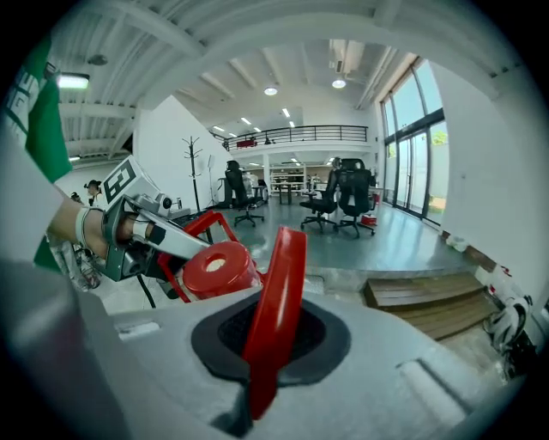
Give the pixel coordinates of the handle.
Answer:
(276, 296)

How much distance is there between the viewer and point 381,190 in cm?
199.4

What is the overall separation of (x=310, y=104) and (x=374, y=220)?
6.420m

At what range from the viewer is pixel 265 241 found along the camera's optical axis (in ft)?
5.971

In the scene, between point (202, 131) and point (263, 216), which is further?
point (202, 131)

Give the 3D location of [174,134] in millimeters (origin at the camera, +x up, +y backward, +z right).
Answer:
(2117, -2271, -2464)

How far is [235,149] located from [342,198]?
22.723 ft

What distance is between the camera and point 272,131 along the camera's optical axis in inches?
239.46

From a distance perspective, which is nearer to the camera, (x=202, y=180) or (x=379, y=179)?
(x=202, y=180)

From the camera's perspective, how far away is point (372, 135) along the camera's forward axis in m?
4.391

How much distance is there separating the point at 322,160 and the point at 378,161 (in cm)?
286.4

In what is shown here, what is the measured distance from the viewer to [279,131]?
19.782 feet

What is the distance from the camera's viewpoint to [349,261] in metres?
1.265

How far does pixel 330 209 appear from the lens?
2008 mm

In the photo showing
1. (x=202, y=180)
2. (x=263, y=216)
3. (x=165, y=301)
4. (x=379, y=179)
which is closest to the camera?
(x=165, y=301)

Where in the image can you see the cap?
[215,267]

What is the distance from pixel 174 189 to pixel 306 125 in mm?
6430

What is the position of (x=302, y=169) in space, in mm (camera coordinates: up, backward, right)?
(2842, -6621, 1369)

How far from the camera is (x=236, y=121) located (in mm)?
6050
